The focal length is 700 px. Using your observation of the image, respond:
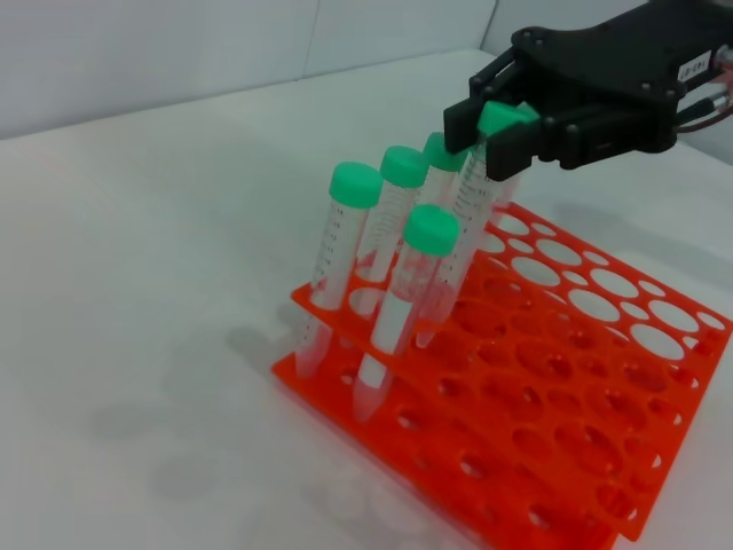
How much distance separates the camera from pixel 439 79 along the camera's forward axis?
2.654 feet

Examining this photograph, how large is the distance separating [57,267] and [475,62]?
2.223 ft

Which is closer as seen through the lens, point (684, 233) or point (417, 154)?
point (417, 154)

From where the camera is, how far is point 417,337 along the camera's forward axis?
31.8 centimetres

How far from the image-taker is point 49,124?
485mm

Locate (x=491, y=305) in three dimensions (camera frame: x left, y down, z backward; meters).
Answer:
(-0.072, 0.015, -0.375)

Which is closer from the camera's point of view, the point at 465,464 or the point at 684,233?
the point at 465,464

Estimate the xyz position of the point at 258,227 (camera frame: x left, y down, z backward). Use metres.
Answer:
(0.065, -0.033, -0.451)

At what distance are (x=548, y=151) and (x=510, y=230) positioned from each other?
16.7cm

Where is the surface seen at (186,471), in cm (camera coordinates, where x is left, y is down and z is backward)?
(7.1, 8.0, -28.9)

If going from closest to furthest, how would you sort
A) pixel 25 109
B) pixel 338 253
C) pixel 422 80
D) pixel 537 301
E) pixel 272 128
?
pixel 338 253 < pixel 537 301 < pixel 25 109 < pixel 272 128 < pixel 422 80

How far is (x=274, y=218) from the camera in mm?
466

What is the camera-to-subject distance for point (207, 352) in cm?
34.8

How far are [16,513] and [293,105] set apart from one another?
0.448 meters

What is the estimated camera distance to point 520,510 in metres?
0.310

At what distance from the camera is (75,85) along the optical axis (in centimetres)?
48.4

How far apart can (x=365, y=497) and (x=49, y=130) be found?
34.4 cm

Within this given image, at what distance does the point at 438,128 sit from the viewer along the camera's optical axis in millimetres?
683

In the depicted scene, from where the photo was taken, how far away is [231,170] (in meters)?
0.501

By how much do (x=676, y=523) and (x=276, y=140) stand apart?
1.266 feet

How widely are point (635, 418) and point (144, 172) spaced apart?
13.10 inches

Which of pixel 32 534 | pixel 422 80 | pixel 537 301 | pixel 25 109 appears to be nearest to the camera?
pixel 32 534

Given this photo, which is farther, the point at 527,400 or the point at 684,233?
the point at 684,233
